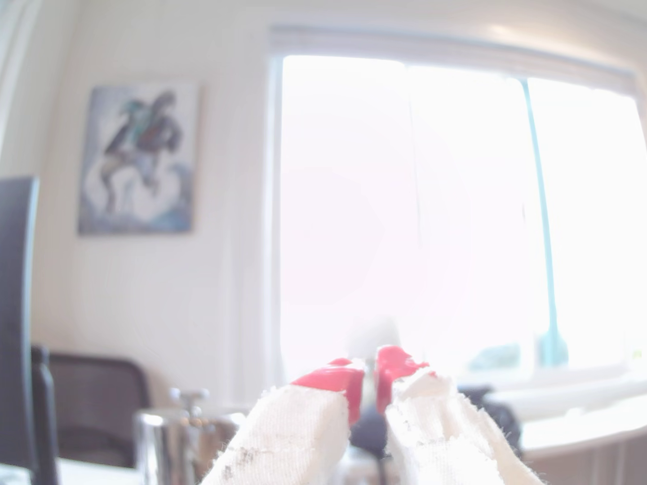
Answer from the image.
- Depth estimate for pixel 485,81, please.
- The depth is 137.5cm.
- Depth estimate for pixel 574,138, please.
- The depth is 136.4cm.
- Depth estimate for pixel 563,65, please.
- The depth is 138.7cm.
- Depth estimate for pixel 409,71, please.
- The depth is 135.9cm.
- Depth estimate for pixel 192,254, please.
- The depth is 120.9cm.
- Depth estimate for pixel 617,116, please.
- The depth is 139.2cm.
